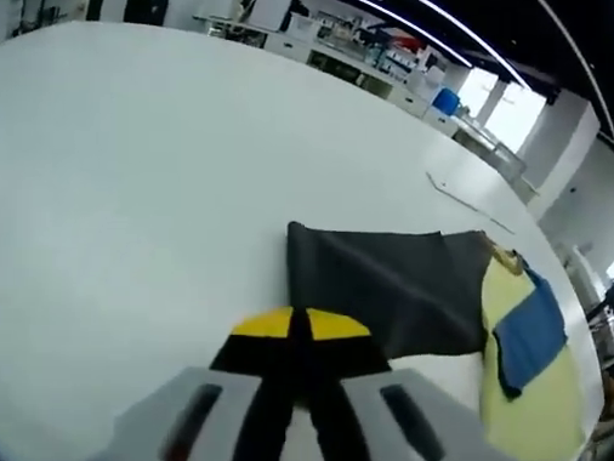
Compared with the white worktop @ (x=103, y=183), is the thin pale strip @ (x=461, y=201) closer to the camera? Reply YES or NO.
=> NO
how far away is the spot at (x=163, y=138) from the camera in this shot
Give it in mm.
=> The depth is 218 millimeters.
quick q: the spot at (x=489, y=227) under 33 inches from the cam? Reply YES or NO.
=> YES
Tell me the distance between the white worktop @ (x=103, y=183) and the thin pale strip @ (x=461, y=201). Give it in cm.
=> It comes to 53.1 centimeters.
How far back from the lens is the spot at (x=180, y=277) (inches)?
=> That's 5.5 inches.
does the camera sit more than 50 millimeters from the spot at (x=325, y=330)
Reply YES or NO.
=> YES
